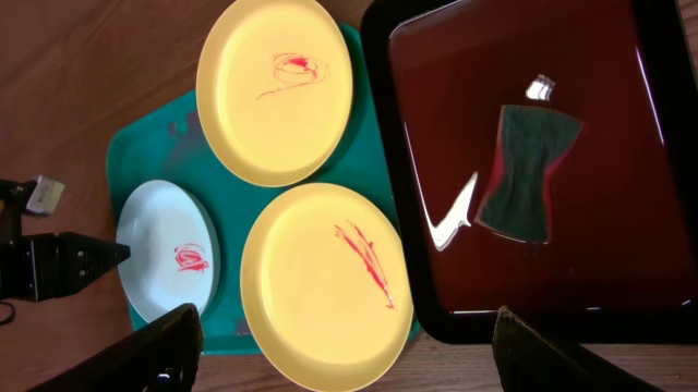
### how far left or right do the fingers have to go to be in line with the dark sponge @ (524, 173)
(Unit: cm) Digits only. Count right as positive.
+12.2

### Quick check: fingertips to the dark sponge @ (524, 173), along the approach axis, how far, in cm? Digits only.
15.5

